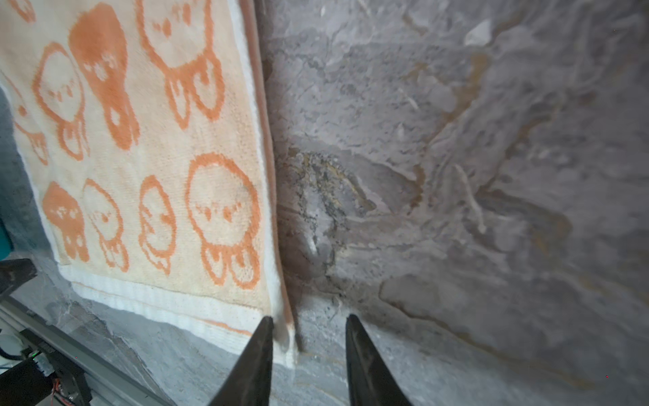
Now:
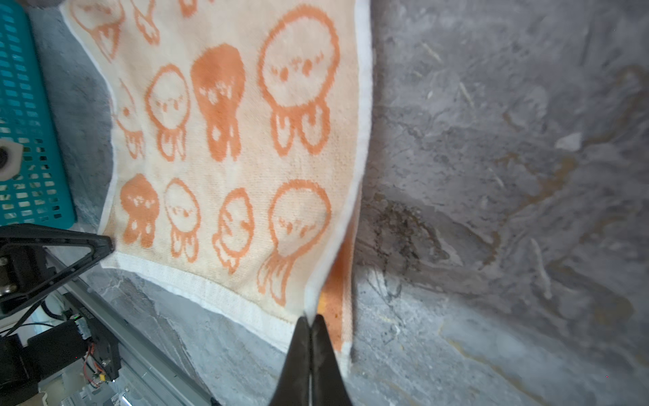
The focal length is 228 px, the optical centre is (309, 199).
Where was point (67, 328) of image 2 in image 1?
[26, 367]
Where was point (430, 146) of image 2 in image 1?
[334, 76]
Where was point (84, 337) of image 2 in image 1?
[46, 374]
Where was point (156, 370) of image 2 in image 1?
[125, 394]
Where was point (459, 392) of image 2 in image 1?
[411, 358]
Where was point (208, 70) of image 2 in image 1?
[89, 40]
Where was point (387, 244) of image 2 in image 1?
[312, 205]
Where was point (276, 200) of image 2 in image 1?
[190, 183]
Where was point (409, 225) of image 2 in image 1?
[329, 178]
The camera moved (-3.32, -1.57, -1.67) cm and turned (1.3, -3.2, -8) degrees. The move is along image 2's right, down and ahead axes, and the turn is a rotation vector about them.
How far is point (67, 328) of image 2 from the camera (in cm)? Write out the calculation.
Match in image 1: (26, 367)
Lens distortion: small, but non-square pixels can throw off triangulation
Depth ≈ 35.4 cm
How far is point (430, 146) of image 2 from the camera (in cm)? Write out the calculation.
Match in image 1: (334, 76)
Lens distortion: small, but non-square pixels can throw off triangulation
Depth ≈ 9.7 cm
